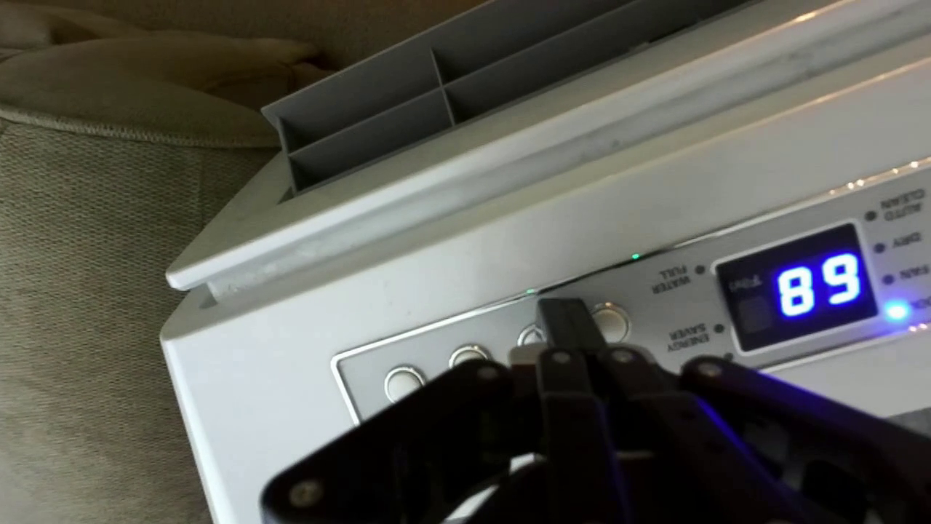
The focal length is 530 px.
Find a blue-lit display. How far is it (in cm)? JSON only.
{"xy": [796, 287], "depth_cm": 16.6}
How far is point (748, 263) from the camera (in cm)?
16.7
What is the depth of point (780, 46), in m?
0.158
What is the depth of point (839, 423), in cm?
10.1
